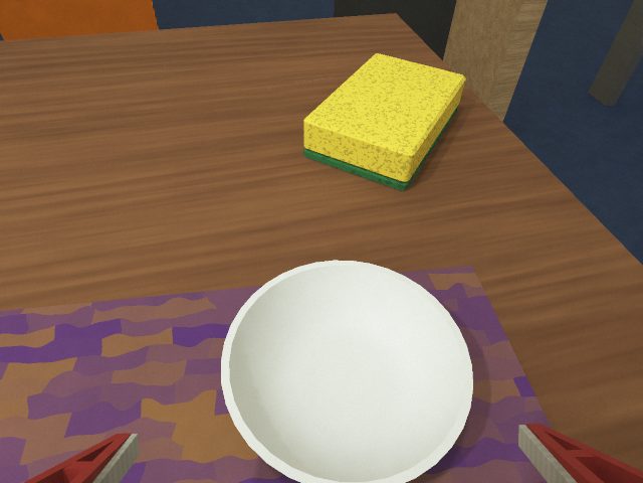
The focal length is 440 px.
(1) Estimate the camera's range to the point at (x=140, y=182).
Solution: Depth: 270 millimeters.
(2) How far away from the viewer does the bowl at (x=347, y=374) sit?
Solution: Close to 182 millimeters.
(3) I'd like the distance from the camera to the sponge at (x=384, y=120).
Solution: About 273 millimeters.
